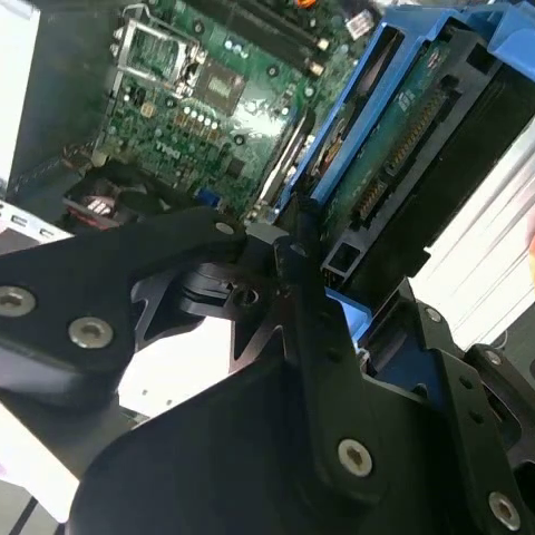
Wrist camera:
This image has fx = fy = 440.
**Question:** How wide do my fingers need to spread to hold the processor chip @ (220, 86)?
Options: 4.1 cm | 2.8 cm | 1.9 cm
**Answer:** 4.1 cm

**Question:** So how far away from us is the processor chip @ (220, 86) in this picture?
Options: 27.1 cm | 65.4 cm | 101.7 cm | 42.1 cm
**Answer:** 42.1 cm

